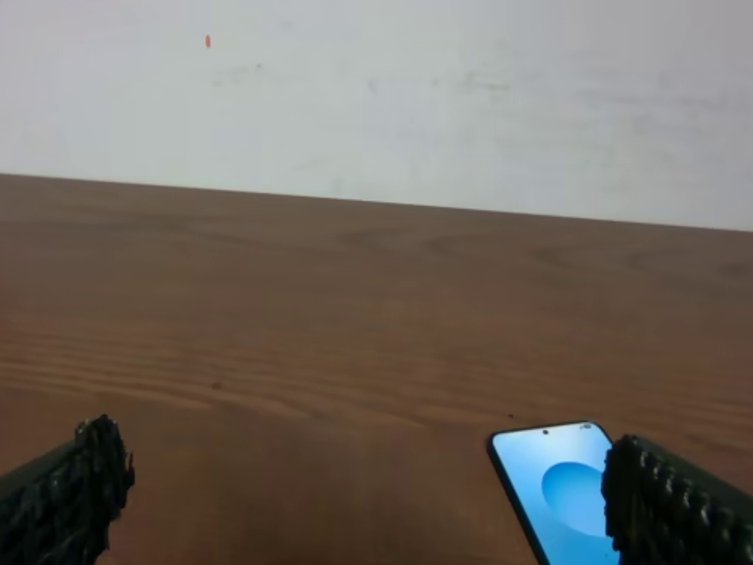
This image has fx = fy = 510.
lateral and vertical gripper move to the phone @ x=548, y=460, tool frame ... Right: 107 mm, then down: 152 mm.
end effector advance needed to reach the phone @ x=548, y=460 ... 151 mm.
